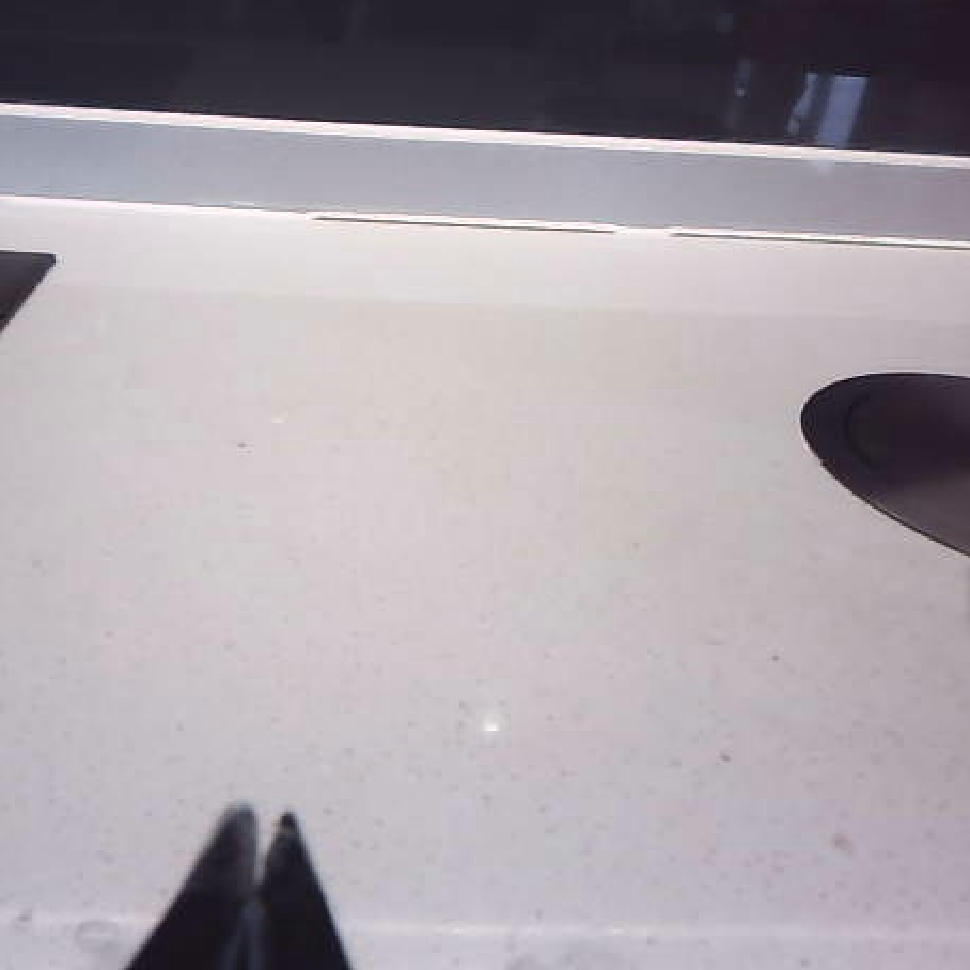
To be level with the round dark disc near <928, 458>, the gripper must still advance 26.7 cm.
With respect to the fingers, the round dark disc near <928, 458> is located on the right.
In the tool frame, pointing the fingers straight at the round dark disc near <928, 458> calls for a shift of 22.7 cm to the right and 10.3 cm down.
